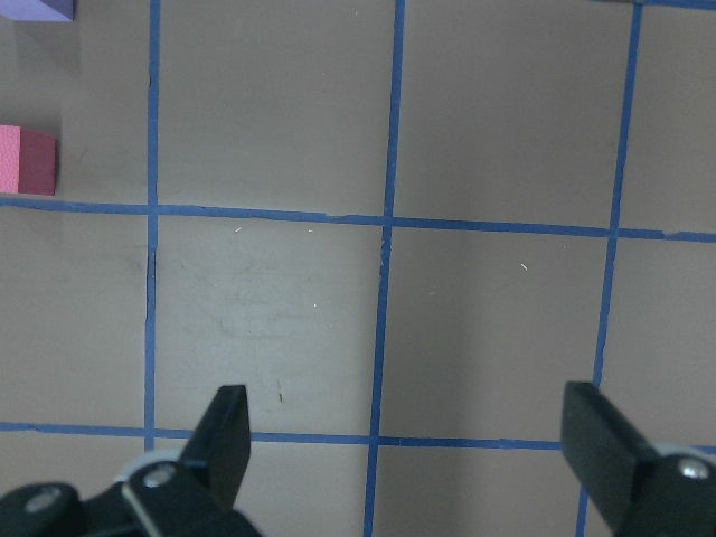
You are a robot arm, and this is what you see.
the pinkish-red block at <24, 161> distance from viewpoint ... 19.4in
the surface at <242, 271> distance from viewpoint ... 21.4in
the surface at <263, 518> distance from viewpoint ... 22.7in
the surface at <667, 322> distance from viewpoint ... 22.4in
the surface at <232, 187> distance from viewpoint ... 21.0in
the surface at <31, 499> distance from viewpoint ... 3.6in
